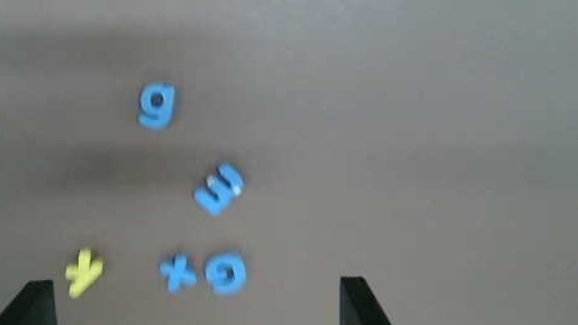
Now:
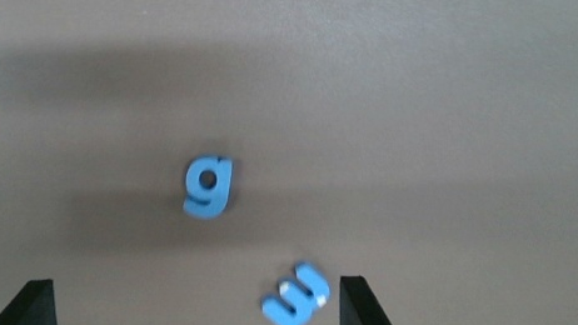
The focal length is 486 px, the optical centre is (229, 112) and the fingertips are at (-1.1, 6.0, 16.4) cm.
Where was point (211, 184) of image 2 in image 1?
[159, 104]
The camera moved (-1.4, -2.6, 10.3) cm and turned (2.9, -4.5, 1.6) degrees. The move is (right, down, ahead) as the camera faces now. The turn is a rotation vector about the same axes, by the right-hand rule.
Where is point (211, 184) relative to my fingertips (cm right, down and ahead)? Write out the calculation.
In image 1: (159, 104)
Lens distortion: small
With the camera's turn undone = (159, 104) rotated by (-2.9, 4.5, -1.6) degrees = (198, 130)
Shift in y = 130 - 184 = -54 px
Pixels from centre = 130 - 112 = 18 px
Depth = (focal length × move down - pixels from centre × move ahead) / shift = (486 × (-2.6) - 18 × 10.3) / (-54) = (-1263.6 - 185.4) / (-54) = -1449 / (-54) = 26.8 cm
Right of the camera = (x - centre x) × depth / focal length = (211 - 229) × 26.8 / 486 = -1.0 cm
Down from the camera = (y - centre y) × depth / focal length = (184 - 112) × 26.8 / 486 = 4.0 cm
Offset = (right, down, depth) - fingertips = (-1.0, 4.0, 26.8) - (-1.1, 6.0, 16.4) = (0.1, -2.0, 10.4) cm
Between the fingers? no
